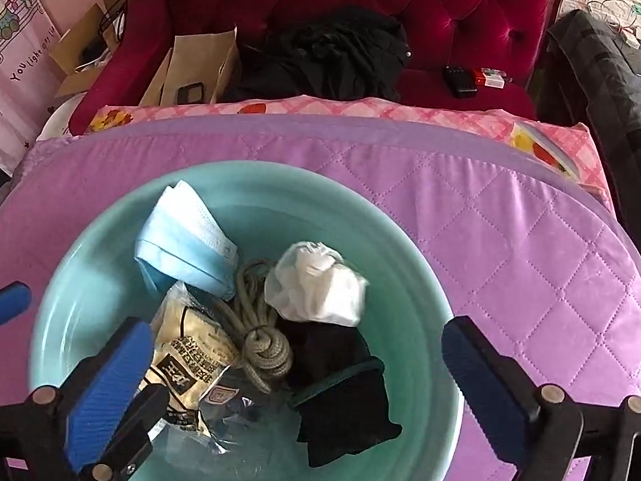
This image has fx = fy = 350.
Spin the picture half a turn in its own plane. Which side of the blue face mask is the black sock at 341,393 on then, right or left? left
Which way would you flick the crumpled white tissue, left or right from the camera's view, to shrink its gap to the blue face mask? left
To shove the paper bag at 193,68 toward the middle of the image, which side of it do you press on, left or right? left
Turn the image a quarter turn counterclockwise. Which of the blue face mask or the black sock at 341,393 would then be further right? the black sock
